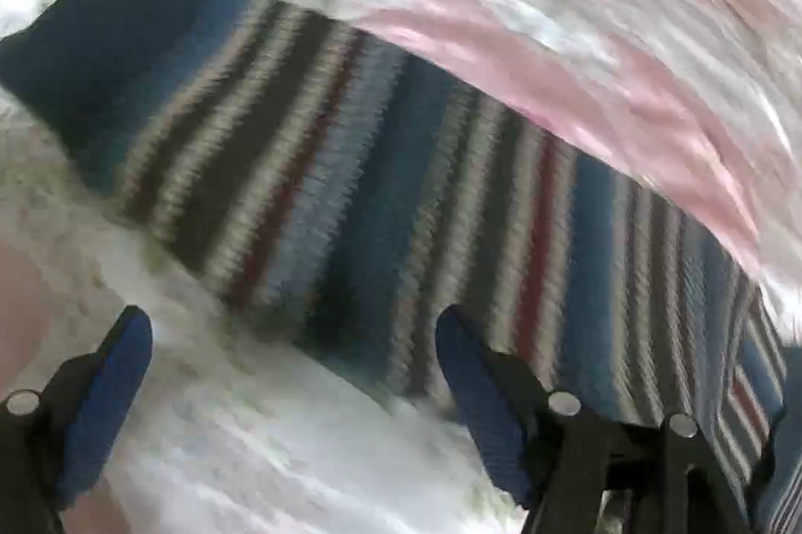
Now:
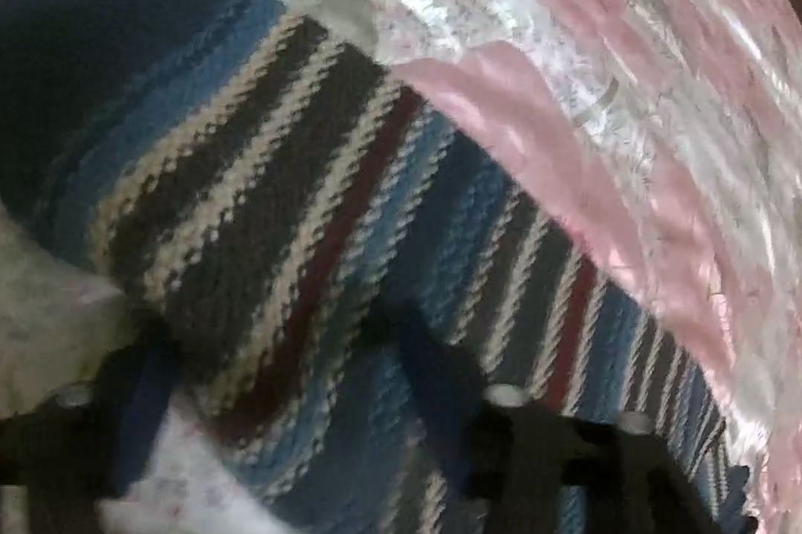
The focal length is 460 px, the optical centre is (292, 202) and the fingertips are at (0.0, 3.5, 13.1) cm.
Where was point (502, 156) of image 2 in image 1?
[452, 66]
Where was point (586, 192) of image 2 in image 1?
[542, 86]
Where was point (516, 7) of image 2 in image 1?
out of view
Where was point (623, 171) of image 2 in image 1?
[585, 68]
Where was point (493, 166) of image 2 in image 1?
[444, 76]
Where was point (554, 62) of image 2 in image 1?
out of view
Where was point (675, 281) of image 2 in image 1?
[661, 155]
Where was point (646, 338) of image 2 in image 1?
[633, 201]
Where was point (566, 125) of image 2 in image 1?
[513, 37]
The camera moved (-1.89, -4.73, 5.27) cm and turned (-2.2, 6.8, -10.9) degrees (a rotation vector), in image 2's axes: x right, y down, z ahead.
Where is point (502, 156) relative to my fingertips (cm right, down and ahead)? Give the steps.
Same point in image 1: (452, 66)
Lens distortion: noticeable, but triangulation still works here
Corrected for the turn = (452, 66) rotated by (2.2, -6.8, 10.9) degrees = (418, 79)
Shift in x = 418 - 502 = -84 px
Pixels from centre = 418 - 292 = 126 px
Depth = (focal length * move right - pixels from centre * move ahead) / shift = (460 * (-1.89) - 126 * 5.27) / (-84) = (-869.4 - 664.02) / (-84) = -1533.42 / (-84) = 18.3 cm
Right of the camera ≈ 9.0 cm
Down from the camera ≈ -2.0 cm
Offset = (right, down, depth) - fingertips = (9.0, -2.0, 18.3) - (0.0, 3.5, 13.1) = (9.0, -5.5, 5.2) cm
Would the fingertips close on that exact spot? no
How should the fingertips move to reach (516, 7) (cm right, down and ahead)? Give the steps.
Same point in image 1: out of view, so can't triangulate
Depth by eye ≈ 22.7 cm
Right of the camera ≈ 13.1 cm
Down from the camera ≈ -11.4 cm
Offset = (right, down, depth) - fingertips = (13.1, -11.4, 22.7) - (0.0, 3.5, 13.1) = (13.1, -14.9, 9.6) cm
Would the fingertips close on that exact spot? no
